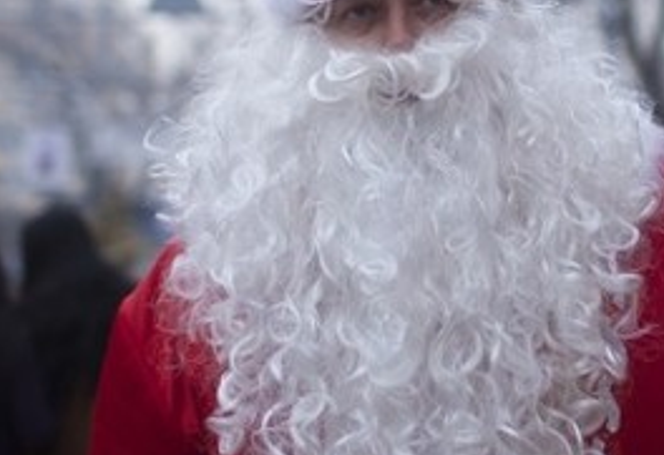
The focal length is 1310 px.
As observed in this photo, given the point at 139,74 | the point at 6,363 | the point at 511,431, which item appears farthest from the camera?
the point at 139,74

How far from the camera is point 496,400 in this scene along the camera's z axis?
5.52 feet

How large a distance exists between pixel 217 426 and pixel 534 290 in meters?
0.46

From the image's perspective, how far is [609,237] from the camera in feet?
5.74

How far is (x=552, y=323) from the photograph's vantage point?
1.72 meters

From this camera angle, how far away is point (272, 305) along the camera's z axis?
5.95 feet

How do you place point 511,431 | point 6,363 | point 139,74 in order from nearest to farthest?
point 511,431, point 6,363, point 139,74

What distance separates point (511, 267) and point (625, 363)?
0.64 feet

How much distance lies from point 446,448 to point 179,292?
1.53ft

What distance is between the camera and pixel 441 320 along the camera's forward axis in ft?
5.72

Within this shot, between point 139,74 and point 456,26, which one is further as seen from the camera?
point 139,74

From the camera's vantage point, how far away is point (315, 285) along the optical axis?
1.80 m

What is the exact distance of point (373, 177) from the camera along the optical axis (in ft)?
5.92

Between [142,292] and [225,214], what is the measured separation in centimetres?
18

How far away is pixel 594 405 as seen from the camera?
1.67 metres

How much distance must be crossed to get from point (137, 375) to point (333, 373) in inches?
11.9

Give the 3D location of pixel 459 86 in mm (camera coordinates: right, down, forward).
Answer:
(179, -199, 1828)

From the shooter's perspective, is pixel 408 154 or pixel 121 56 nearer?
pixel 408 154

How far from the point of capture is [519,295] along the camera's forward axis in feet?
5.68

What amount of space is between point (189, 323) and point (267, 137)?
286 mm

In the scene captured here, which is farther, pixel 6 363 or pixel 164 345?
pixel 6 363

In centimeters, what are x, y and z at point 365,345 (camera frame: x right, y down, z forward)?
(5, 15, 173)

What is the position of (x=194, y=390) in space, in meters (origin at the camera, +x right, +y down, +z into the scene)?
(-0.19, 0.22, 1.84)
